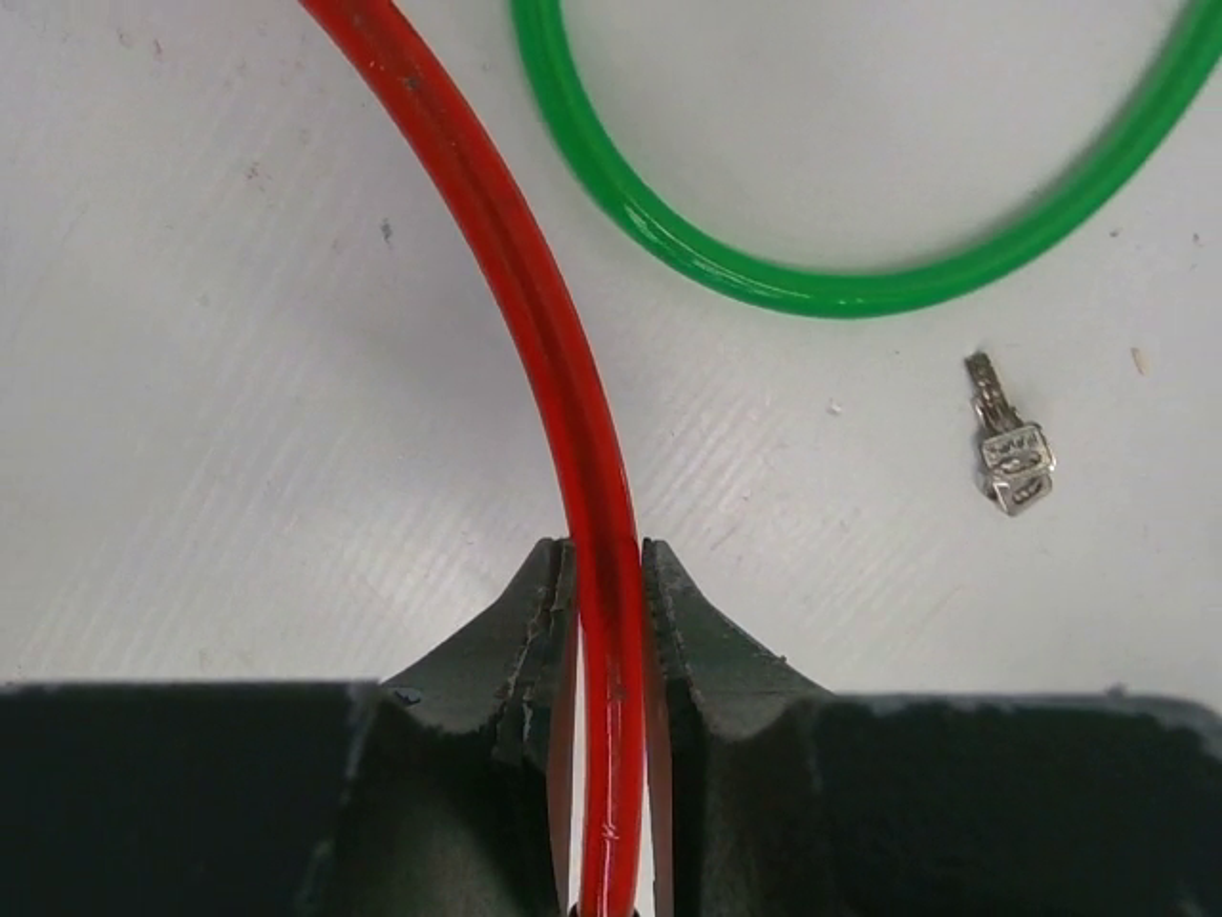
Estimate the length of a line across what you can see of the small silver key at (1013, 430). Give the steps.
Real size ≈ 1.8 cm
Opposite edges: (982, 435), (1039, 427)
Size in the image = √((1039 - 982)² + (435 - 427)²) = 58 px
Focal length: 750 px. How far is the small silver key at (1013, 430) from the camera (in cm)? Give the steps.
Depth = focal length × real size / size in the image = 750 × 1.8 / 58 = 23.3 cm
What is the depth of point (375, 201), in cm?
19.1
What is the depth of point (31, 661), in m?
0.210
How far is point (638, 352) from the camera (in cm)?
21.0
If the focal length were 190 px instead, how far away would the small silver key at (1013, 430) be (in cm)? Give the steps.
Depth = focal length × real size / size in the image = 190 × 1.8 / 58 = 5.9 cm
